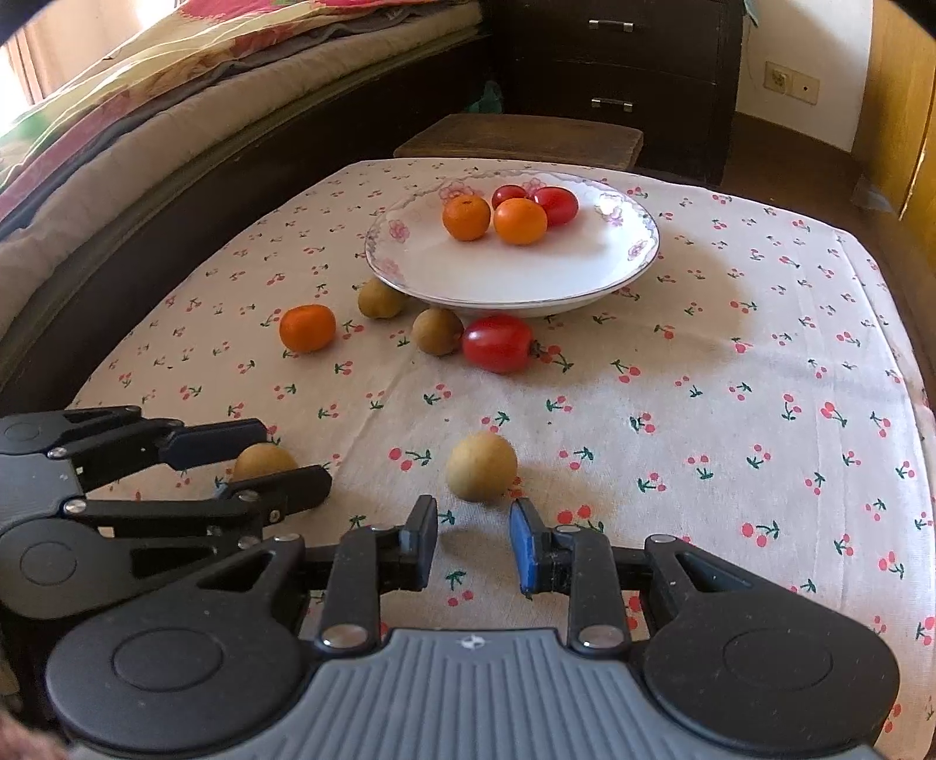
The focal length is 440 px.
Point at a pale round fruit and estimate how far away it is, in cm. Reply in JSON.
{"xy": [482, 463], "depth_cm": 16.1}
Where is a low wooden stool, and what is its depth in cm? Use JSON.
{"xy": [463, 135], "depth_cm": 46.2}
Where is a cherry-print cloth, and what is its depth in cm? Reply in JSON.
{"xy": [739, 402], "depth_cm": 19.1}
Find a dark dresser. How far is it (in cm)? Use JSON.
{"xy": [654, 67], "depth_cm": 65.0}
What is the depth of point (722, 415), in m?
0.19
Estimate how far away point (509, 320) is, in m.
0.21
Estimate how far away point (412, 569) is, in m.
0.10
